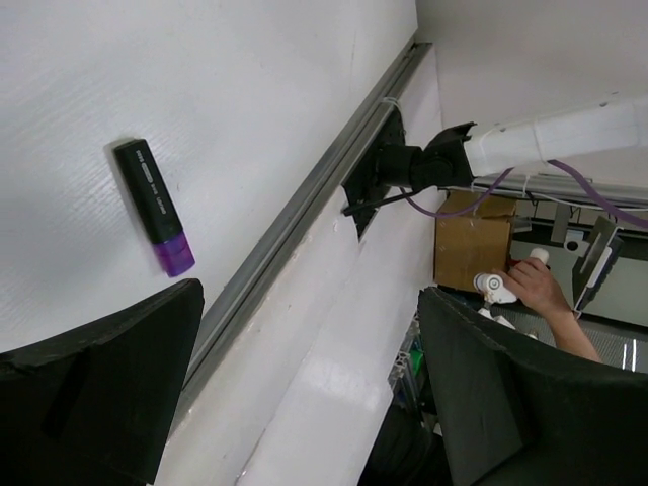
Q1. Which of the point at (x=556, y=61) and the point at (x=434, y=425) is at the greater distance from the camera?
A1. point at (x=434, y=425)

Q2. Which is farther from the spot the photo was taken from, the point at (x=285, y=55) or the point at (x=171, y=170)?
A2. point at (x=285, y=55)

Q3. Which is nearer in depth, the point at (x=37, y=118) or the point at (x=105, y=165)?
A3. point at (x=37, y=118)

Q4. Is the point at (x=592, y=85) more distant from the camera than 1.2 m?
A4. No

